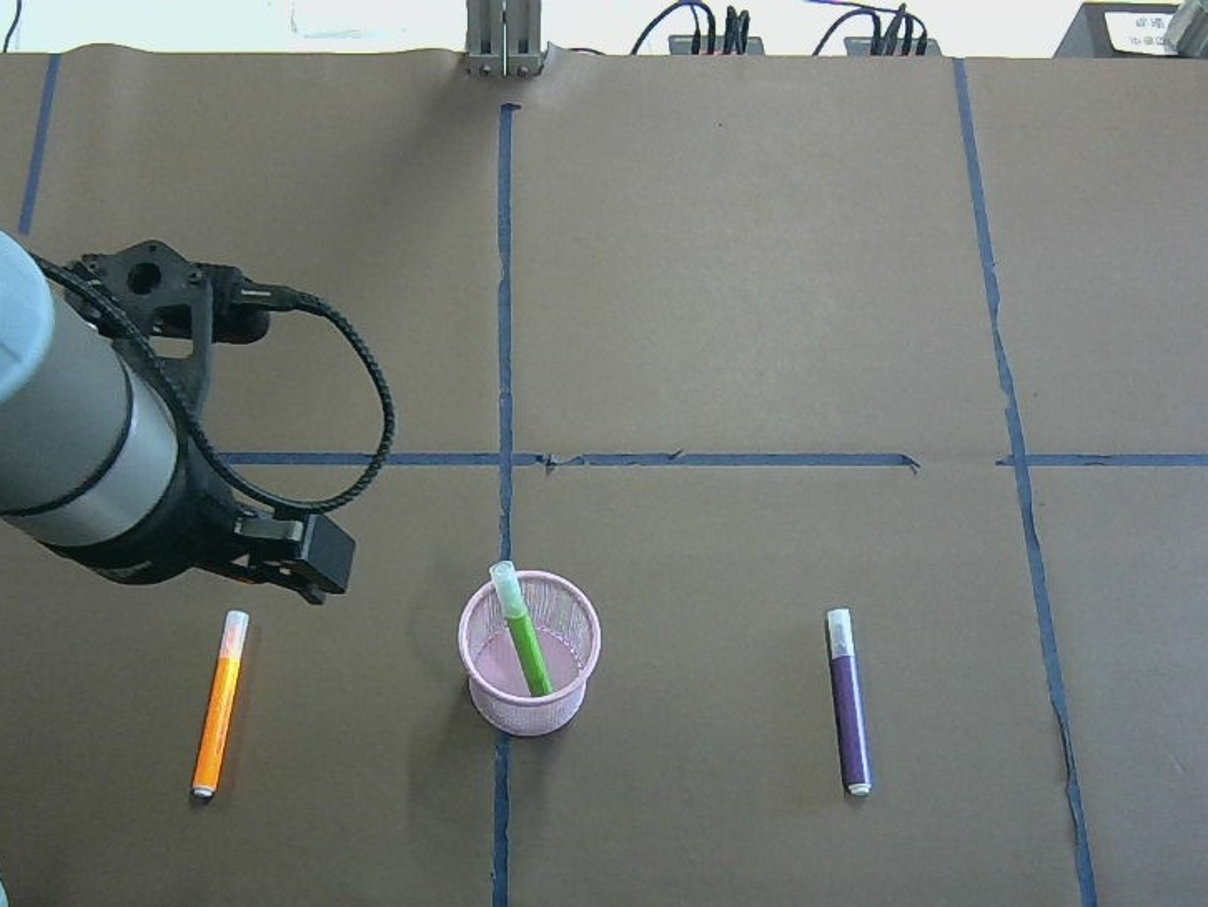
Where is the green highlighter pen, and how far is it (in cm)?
(504, 579), 75.1 cm
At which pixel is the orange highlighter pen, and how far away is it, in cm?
(233, 634), 84.1 cm
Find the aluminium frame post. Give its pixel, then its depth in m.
(503, 37), 0.992 m
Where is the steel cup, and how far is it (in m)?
(1200, 29), 1.073 m
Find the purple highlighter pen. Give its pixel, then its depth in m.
(851, 713), 0.818 m
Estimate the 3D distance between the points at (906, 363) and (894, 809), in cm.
36.2
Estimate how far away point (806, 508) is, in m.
0.888
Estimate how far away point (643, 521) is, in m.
0.884
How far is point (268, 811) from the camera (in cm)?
80.1
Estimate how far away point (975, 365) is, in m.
0.934
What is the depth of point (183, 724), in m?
0.822
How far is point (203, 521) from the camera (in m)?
0.494
